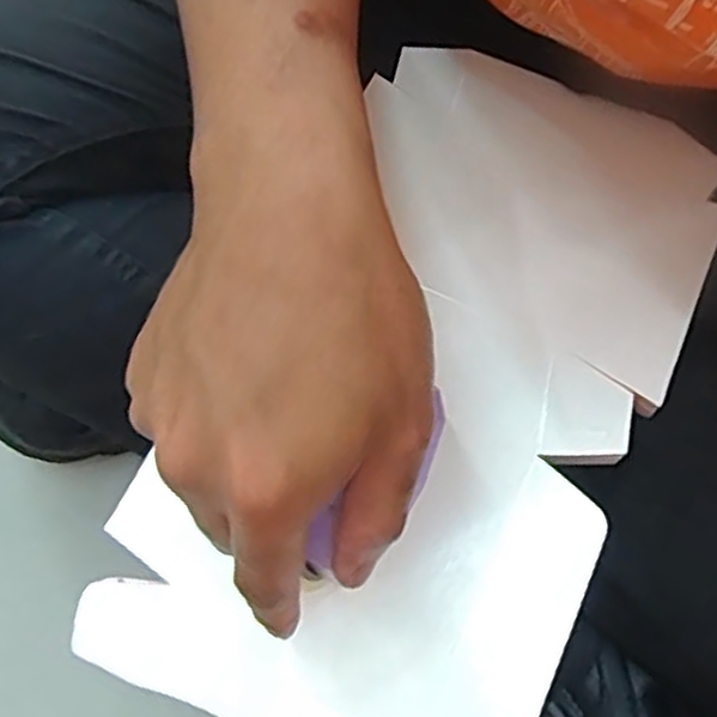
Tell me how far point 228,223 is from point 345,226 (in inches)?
1.30

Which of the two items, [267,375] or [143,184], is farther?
[143,184]

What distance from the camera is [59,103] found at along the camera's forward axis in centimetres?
33.1

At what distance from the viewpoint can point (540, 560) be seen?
316mm

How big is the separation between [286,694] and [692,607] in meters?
0.197

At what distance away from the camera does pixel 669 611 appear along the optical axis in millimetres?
387

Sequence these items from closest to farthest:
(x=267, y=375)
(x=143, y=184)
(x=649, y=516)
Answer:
1. (x=267, y=375)
2. (x=143, y=184)
3. (x=649, y=516)

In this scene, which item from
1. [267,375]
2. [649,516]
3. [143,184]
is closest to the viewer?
[267,375]

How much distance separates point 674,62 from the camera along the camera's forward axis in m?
0.311

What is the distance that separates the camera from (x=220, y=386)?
21.3 centimetres

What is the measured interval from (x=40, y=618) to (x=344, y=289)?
1.279 ft

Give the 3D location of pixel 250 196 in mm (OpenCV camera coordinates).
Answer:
(-30, -46, 216)

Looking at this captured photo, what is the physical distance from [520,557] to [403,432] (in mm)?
123

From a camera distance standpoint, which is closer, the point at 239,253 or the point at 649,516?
the point at 239,253

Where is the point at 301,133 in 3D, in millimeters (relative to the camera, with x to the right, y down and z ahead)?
(-16, -64, 216)

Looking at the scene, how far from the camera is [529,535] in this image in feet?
1.046

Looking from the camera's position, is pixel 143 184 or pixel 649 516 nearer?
pixel 143 184

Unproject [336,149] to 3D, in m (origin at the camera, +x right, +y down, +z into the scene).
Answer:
(-0.006, -0.059, 0.216)

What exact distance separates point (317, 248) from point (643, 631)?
0.283m

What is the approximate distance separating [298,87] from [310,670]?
0.694ft

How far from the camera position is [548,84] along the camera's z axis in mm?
388

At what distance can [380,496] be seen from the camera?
0.230 metres

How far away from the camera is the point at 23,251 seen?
0.331 metres
